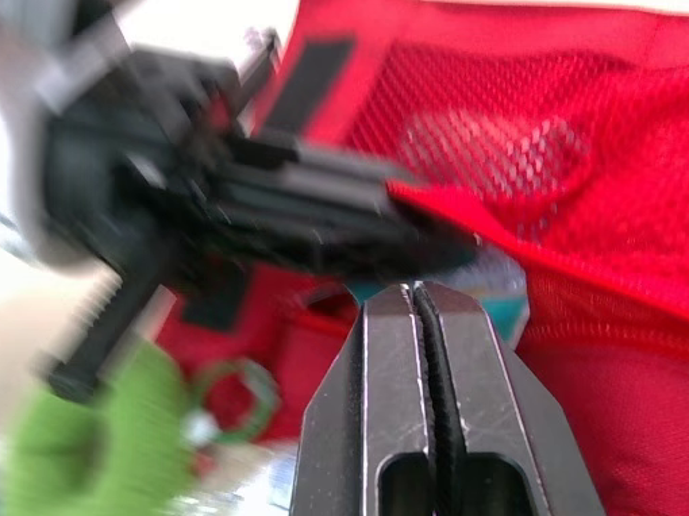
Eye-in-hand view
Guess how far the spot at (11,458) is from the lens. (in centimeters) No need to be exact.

~17 cm

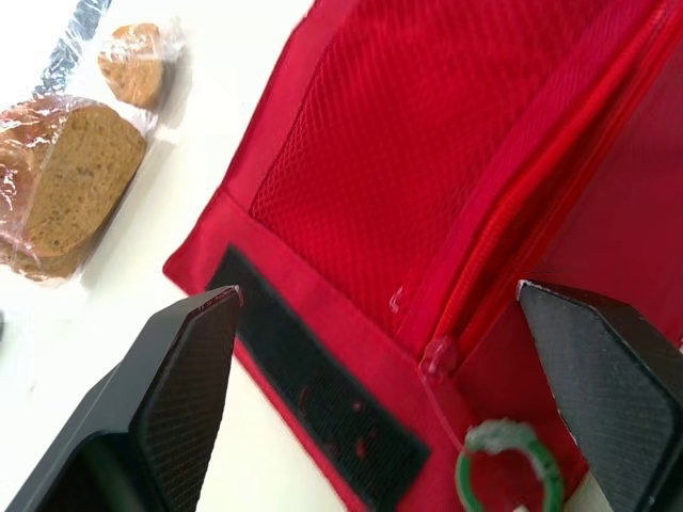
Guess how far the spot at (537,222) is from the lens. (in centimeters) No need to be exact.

~10 cm

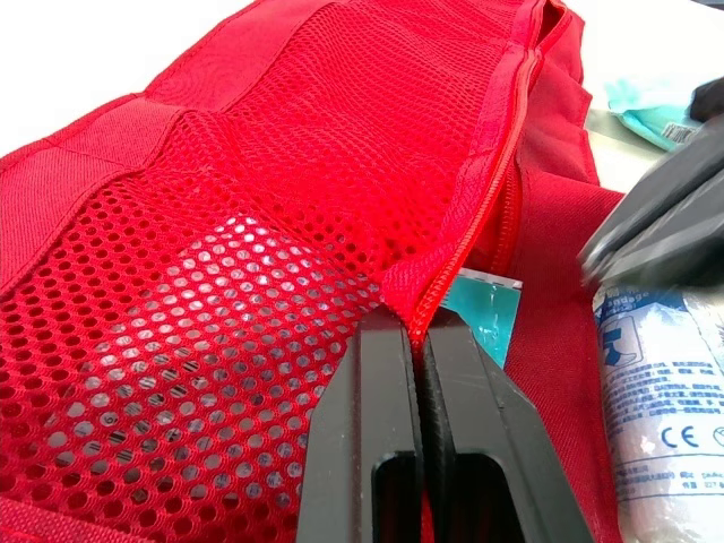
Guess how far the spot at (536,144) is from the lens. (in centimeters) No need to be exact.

~18 cm

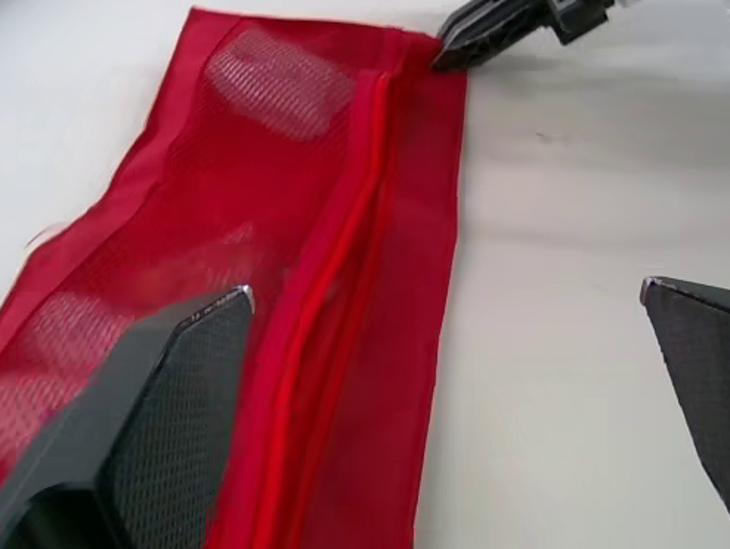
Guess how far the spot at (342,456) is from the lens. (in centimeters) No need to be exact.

~19 cm

